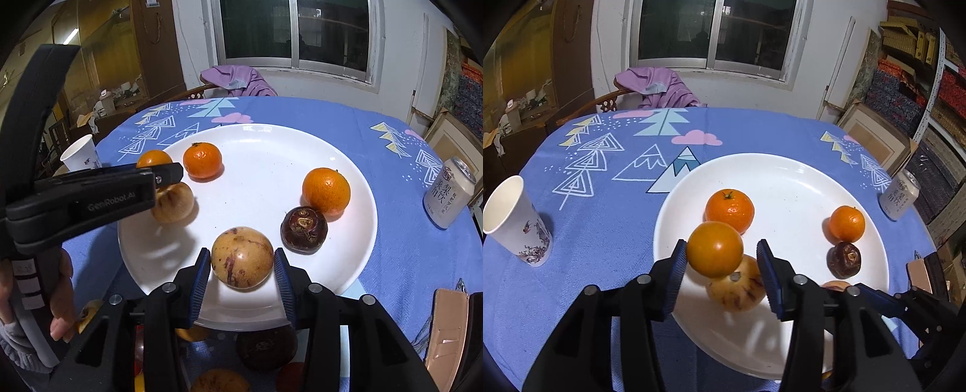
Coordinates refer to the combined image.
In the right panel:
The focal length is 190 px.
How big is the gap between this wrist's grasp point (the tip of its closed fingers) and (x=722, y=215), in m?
0.035

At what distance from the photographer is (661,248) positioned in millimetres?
135

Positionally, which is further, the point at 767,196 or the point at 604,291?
the point at 767,196

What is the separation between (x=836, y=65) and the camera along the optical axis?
2.953 ft

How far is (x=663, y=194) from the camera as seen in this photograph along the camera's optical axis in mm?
218

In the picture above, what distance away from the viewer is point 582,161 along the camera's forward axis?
243 mm

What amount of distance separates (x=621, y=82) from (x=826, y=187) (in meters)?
0.992

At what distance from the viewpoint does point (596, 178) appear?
0.728ft

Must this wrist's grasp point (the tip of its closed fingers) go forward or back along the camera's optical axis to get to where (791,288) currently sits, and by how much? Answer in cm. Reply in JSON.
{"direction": "back", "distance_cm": 5.7}

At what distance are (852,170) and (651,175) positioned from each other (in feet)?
1.294

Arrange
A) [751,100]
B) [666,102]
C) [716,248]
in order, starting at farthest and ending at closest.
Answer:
[751,100]
[666,102]
[716,248]

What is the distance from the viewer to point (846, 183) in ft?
0.968

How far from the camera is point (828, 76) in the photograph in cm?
98.8

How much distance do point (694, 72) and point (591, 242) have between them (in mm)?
1191

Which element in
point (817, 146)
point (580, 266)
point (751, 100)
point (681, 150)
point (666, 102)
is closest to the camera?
point (580, 266)

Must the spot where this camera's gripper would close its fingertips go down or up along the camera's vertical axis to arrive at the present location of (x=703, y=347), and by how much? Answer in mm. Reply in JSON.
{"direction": "down", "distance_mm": 57}

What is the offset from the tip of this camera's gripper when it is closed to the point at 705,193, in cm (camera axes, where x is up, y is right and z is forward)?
(4.1, -1.7, 7.0)

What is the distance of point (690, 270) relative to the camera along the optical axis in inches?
5.80

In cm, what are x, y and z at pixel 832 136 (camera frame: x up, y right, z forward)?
(17.2, 30.6, 42.7)

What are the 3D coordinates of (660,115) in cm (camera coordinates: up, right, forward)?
(18.2, -13.2, 36.0)

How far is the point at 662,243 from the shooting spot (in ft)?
0.454

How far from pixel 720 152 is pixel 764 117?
20.4 cm

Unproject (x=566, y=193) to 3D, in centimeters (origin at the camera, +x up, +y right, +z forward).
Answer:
(0.8, -22.1, 19.5)

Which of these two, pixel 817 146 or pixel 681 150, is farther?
pixel 817 146

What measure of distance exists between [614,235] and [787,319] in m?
0.178

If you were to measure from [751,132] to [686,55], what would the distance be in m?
1.089

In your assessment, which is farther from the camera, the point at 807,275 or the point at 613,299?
the point at 807,275
